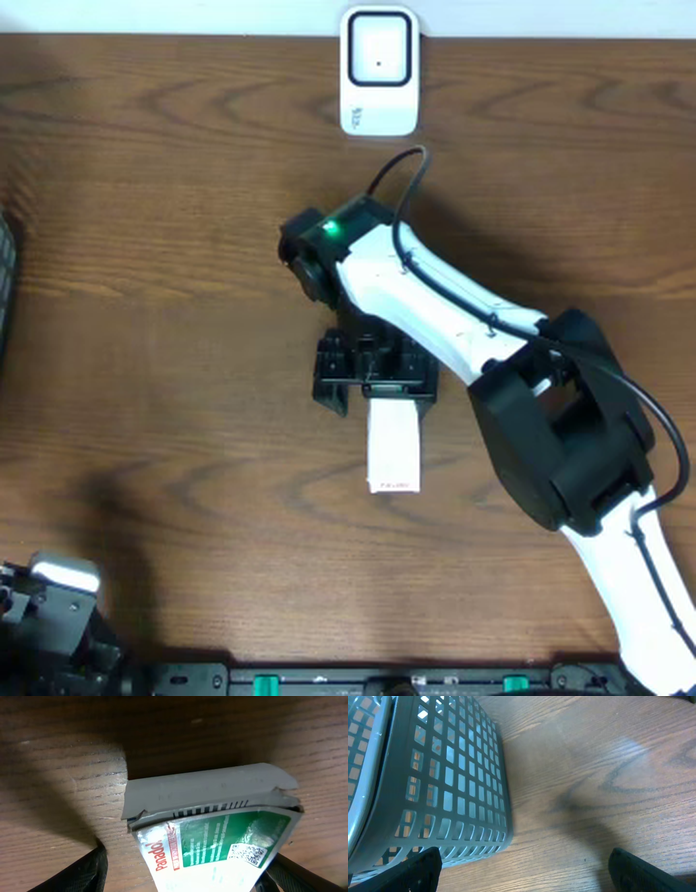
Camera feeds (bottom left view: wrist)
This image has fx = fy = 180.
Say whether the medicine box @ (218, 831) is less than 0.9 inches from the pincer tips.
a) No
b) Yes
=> a)
